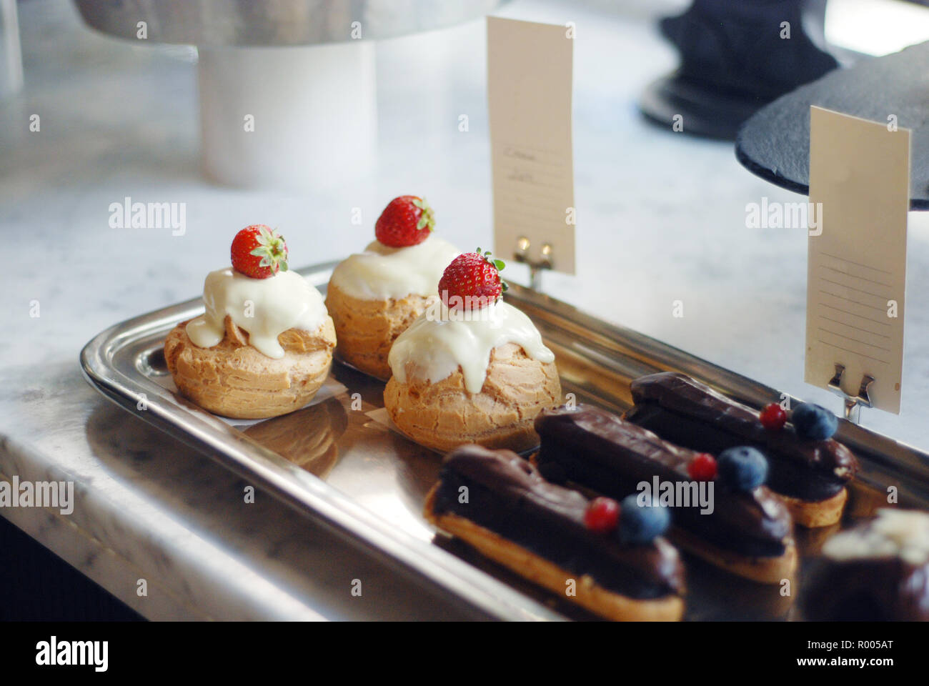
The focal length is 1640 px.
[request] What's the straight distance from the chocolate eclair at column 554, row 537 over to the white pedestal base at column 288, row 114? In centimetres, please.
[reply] 45.7
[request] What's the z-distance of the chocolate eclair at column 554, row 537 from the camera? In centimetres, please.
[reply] 63.8
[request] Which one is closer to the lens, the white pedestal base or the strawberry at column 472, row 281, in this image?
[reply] strawberry
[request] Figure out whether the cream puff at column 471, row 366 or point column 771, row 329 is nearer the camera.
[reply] cream puff at column 471, row 366
